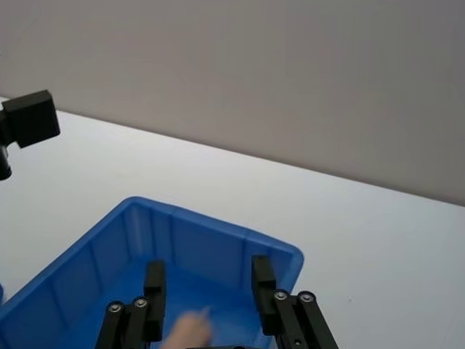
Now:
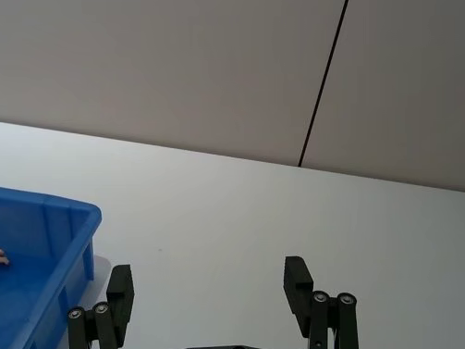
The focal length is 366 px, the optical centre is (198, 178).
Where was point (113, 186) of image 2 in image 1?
[295, 219]
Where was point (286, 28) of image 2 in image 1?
out of view
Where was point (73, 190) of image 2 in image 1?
[255, 218]
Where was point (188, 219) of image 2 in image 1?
[382, 270]
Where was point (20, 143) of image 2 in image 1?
[203, 163]
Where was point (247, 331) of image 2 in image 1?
out of view
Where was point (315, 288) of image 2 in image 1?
out of view
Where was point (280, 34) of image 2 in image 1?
out of view
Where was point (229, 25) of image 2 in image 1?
[455, 50]
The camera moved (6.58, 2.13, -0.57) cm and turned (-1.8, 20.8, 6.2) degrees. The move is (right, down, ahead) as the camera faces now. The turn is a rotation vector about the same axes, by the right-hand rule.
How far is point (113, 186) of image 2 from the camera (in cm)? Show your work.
Same point in image 1: (295, 219)
Lens distortion: small
With the camera's turn undone = (295, 219) rotated by (1.8, -20.8, -6.2) degrees = (163, 203)
Disparity in x = 163 − 113 = 50 px
Pixels from centre = 163 − 198 = -35 px
Depth = (focal length × move right − pixels from centre × move ahead) ÷ disparity = (366 × 6.58 − (-35) × (-0.57)) ÷ 50 = (2408.28 − 19.95) ÷ 50 = 2388.33 ÷ 50 = 47.8 cm
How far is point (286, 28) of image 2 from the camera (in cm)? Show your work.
Same point in image 1: out of view, so can't triangulate
Estimated depth ≈ 45.4 cm
